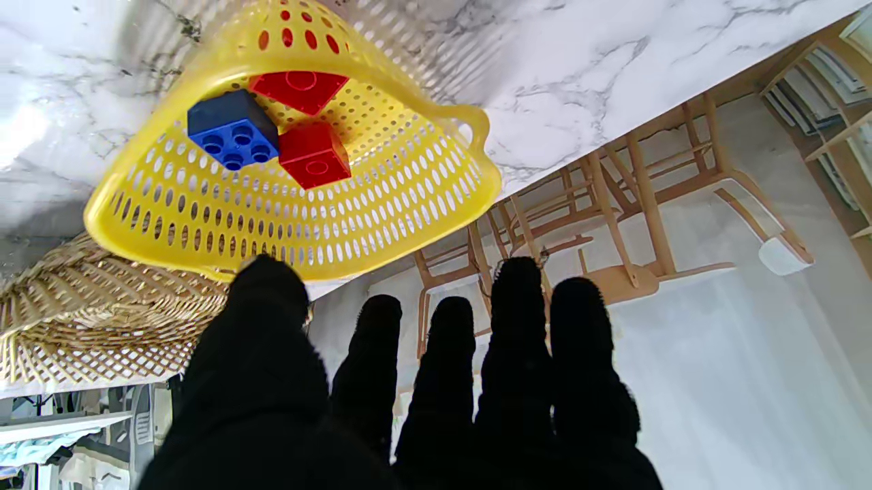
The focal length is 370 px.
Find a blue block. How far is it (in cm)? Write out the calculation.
Position in the image: (231, 128)
Edge pixels: (221, 95), (243, 166)
Apparent span = √((243 - 221)² + (166 - 95)²) = 74 px
Actual span ≈ 3.5 cm
Distance from the camera = focal length · actual span / apparent span = 370 · 3.5 / 74 = 17.5 cm
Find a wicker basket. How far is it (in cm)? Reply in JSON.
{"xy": [77, 334], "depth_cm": 39.2}
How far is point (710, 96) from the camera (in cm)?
55.8
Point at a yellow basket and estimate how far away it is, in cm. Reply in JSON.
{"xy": [189, 215], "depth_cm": 20.4}
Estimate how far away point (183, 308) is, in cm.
41.7
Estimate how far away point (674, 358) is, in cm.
48.5
